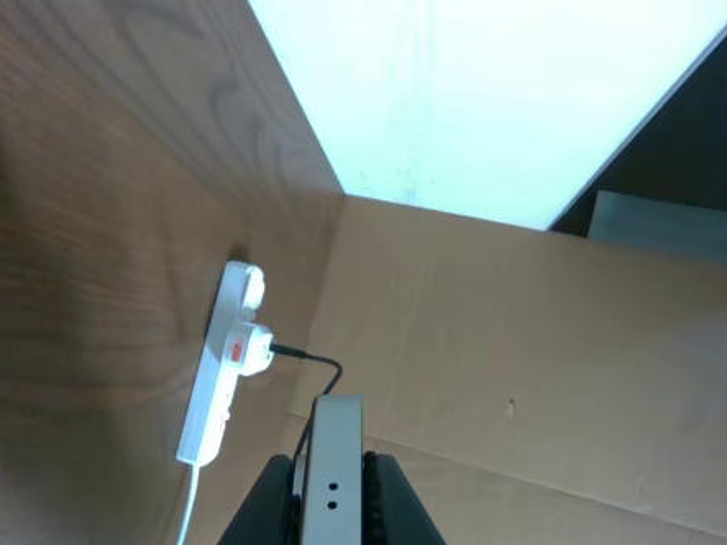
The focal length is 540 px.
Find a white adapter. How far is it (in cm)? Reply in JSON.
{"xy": [235, 355], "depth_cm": 50.3}
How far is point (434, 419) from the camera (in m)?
0.877
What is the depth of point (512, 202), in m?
0.797
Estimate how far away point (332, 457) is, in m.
0.086
